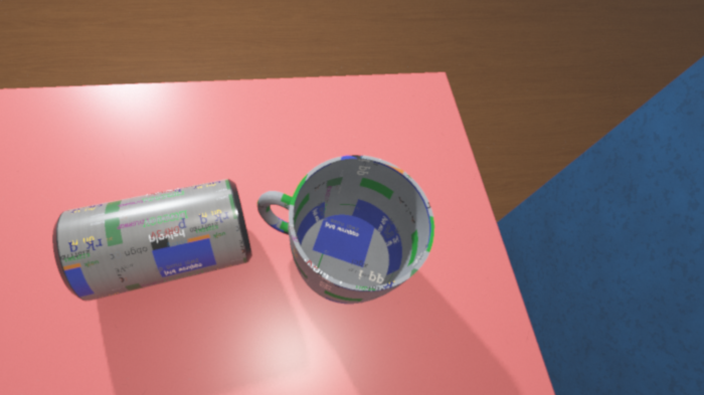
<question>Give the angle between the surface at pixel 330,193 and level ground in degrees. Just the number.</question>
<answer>83</answer>
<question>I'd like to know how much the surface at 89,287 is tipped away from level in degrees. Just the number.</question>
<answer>68</answer>
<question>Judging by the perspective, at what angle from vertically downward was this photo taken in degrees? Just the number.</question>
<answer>29</answer>
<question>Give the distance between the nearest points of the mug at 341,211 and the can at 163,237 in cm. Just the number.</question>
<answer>1.1</answer>
